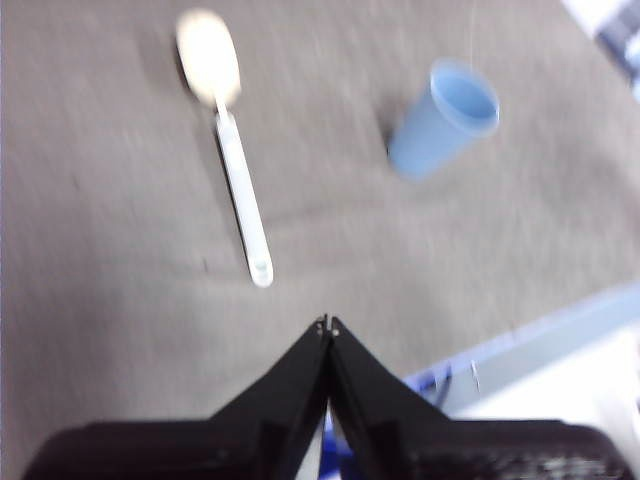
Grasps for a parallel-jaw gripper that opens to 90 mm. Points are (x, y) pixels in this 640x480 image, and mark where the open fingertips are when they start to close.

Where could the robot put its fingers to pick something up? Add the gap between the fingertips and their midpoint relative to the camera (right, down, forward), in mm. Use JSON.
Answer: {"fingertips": [[414, 88], [479, 146]], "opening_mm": 90, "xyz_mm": [124, -128, 472]}

